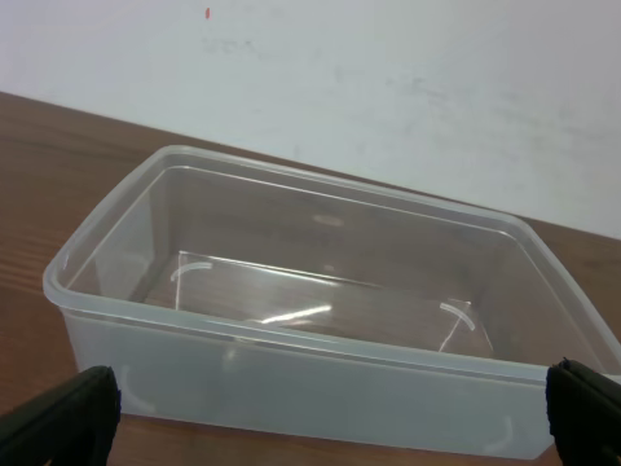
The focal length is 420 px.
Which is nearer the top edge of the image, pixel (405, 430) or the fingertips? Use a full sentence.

The fingertips are closer to the top edge than pixel (405, 430).

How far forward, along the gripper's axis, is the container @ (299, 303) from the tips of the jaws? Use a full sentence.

Ignoring sideways offset, the container @ (299, 303) is ahead of the fingertips along the gripper's pointing direction by 230 mm.

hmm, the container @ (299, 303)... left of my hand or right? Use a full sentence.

Aligning the TCP with the container @ (299, 303) requires a shift to the left.

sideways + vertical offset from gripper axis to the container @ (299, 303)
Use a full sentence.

The in-plane displacement from the gripper axis to the container @ (299, 303) amounts to 41 mm left and 142 mm down.

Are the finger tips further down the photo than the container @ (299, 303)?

Yes.

